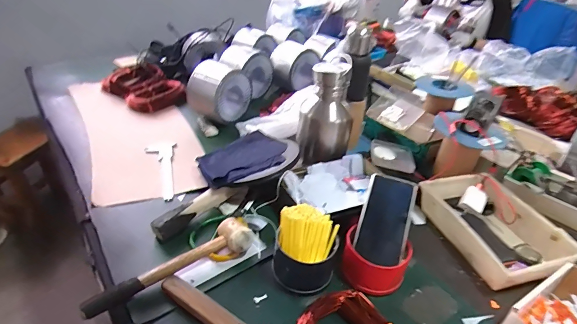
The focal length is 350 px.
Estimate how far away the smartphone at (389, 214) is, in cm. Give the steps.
Opposite edges: (396, 177), (374, 264)
Physical size across the view ≈ 15.0 cm
Size in pixels = √((396 − 374)² + (264 − 177)²) = 90 px
Distance = focal length × physical size / size in pixels = 350 × 15.0 / 90 = 58.3 cm
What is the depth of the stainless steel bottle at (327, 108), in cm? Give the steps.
Opposite edges: (333, 62), (317, 163)
Physical size across the view ≈ 22.4 cm
Size in pixels = √((333 − 317)² + (163 − 62)²) = 102 px
Distance = focal length × physical size / size in pixels = 350 × 22.4 / 102 = 76.9 cm
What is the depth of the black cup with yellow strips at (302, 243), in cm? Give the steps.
Opposite edges: (306, 203), (306, 294)
Physical size across the view ≈ 14.5 cm
Size in pixels = 294 − 203 = 91 px
Distance = focal length × physical size / size in pixels = 350 × 14.5 / 91 = 55.8 cm
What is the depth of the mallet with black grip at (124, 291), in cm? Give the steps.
Opposite edges: (85, 319), (247, 226)
Physical size across the view ≈ 28.6 cm
Size in pixels = √((247 − 85)² + (319 − 226)²) = 187 px
Distance = focal length × physical size / size in pixels = 350 × 28.6 / 187 = 53.5 cm
